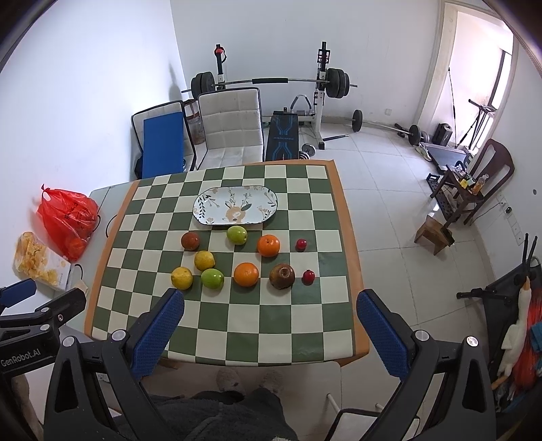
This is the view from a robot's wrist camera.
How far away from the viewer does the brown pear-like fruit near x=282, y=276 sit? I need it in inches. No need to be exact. ~20 inches
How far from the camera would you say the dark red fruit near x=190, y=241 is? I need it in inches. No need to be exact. ~23 inches
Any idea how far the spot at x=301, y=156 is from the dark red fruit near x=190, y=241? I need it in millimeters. ~1499 millimeters
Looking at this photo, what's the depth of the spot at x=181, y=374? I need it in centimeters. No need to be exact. ~94 centimeters
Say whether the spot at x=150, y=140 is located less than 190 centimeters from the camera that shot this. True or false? true
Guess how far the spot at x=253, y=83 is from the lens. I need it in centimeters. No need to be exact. ~167 centimeters
